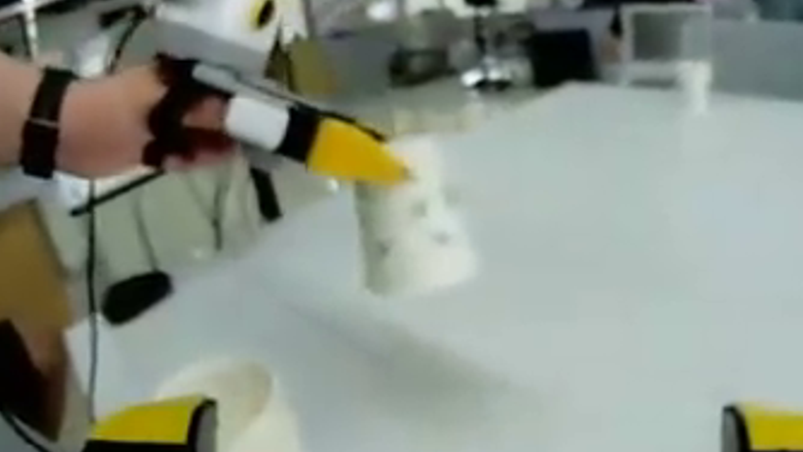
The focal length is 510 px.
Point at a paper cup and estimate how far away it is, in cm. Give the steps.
Location: (414, 234)
Edges: (360, 234), (456, 202)
Apparent size = sqrt((456 - 360)^2 + (234 - 202)^2) = 101 px
True size: about 5.8 cm
Depth = focal length * true size / apparent size = 510 * 5.8 / 101 = 29.3 cm
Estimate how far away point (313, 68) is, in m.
4.841
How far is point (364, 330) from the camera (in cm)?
43.1
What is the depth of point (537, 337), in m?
0.392
